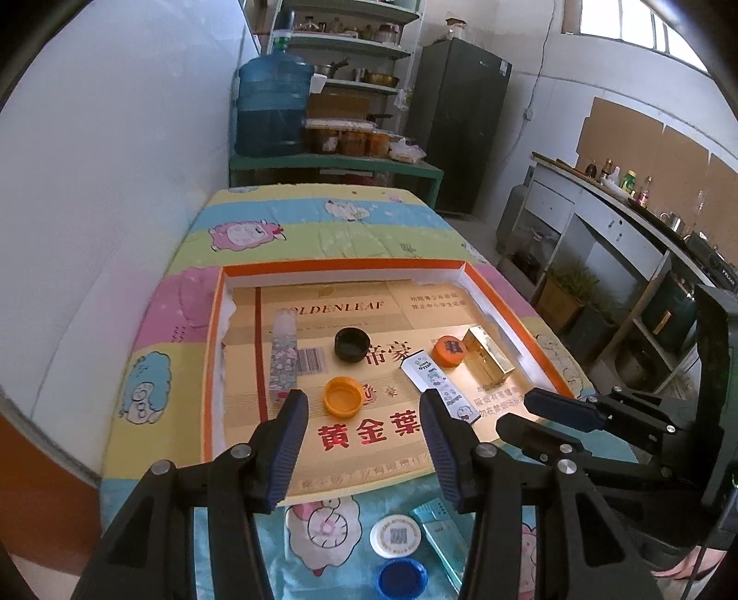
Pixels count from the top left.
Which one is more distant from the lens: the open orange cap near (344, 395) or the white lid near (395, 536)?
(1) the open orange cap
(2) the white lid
(1)
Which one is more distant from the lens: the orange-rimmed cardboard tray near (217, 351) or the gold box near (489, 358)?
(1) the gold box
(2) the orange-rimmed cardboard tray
(1)
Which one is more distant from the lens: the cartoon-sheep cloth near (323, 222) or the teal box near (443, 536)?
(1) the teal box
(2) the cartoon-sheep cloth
(2)
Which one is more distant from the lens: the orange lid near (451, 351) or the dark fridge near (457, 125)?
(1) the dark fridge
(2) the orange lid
(1)
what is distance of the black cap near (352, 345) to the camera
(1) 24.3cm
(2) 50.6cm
(1)
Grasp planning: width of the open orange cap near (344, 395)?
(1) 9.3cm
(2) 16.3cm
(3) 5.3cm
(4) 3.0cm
(4)
